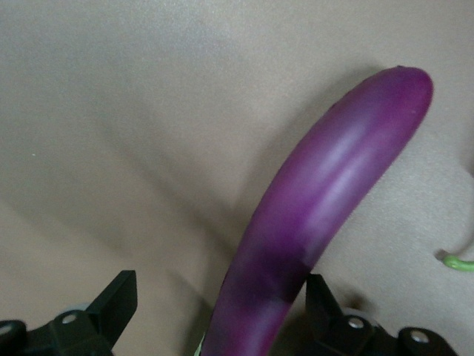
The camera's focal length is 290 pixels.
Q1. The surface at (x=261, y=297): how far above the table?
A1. About 4.0 centimetres

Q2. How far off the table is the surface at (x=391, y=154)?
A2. About 3.4 centimetres

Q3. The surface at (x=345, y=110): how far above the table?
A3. About 2.9 centimetres

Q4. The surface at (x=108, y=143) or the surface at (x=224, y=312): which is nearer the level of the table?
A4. The surface at (x=108, y=143)

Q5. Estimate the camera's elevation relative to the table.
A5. About 15.8 centimetres

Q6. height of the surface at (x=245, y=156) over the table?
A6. About 0.0 centimetres

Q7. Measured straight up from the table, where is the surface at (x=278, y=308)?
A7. About 3.8 centimetres

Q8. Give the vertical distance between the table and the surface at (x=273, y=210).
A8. About 3.4 centimetres

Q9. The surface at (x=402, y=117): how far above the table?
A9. About 3.4 centimetres

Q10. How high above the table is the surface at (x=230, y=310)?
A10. About 3.6 centimetres

